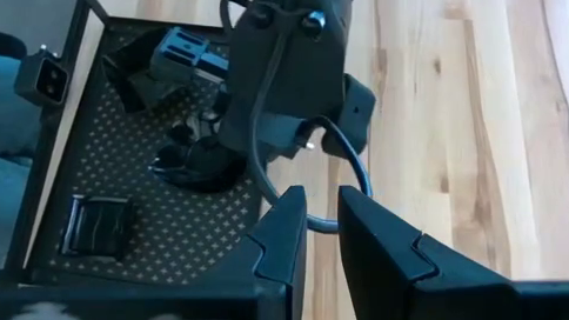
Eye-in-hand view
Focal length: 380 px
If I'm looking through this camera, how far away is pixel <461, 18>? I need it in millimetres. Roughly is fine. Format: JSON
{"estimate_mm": 468}
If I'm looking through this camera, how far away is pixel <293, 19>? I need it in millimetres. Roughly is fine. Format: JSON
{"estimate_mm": 180}
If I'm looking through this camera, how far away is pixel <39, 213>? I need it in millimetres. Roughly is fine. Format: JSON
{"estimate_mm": 423}
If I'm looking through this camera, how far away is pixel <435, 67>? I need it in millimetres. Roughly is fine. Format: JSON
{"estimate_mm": 451}
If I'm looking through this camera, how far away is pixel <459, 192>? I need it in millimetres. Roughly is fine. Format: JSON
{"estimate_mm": 410}
